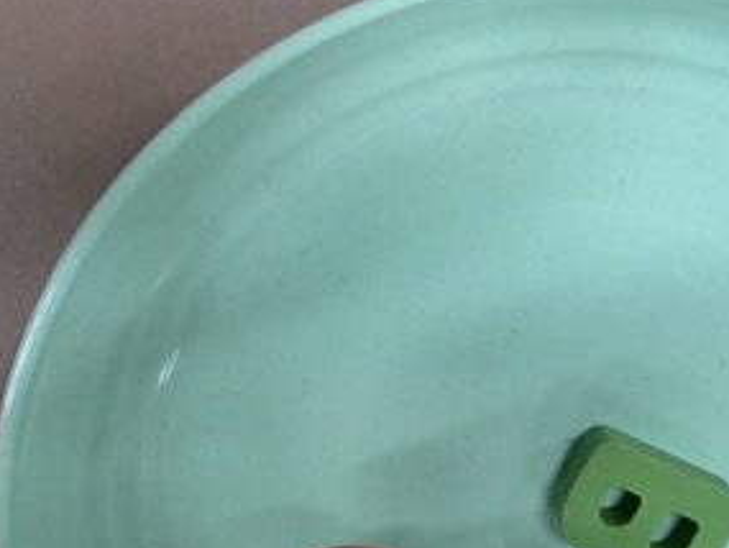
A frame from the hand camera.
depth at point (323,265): 0.18 metres
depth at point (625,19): 0.15 metres
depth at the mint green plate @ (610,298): 0.18 metres
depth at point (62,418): 0.17 metres
